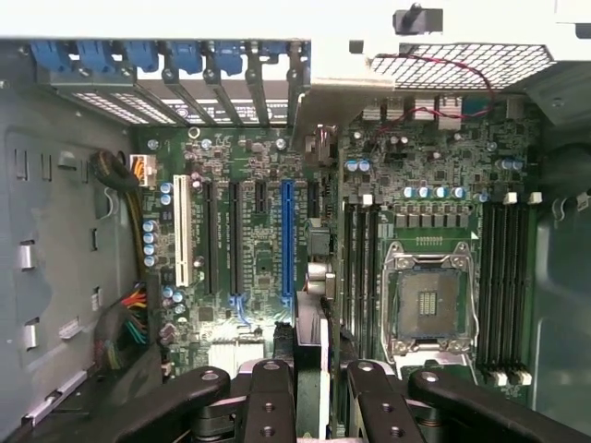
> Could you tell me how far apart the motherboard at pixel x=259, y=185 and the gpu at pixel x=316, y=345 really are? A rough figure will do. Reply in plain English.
The distance from the motherboard at pixel x=259, y=185 to the gpu at pixel x=316, y=345 is 18 centimeters.
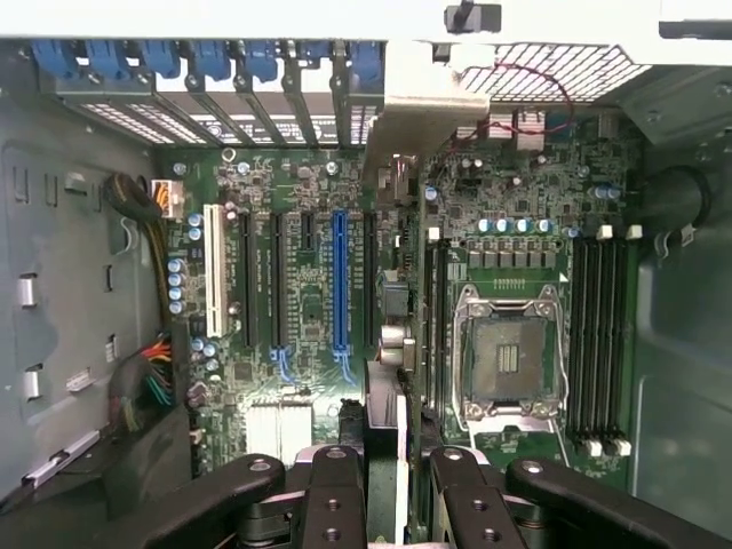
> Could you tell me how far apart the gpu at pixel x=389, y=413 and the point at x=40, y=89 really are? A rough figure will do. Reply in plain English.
The distance from the gpu at pixel x=389, y=413 to the point at x=40, y=89 is 19 centimeters.
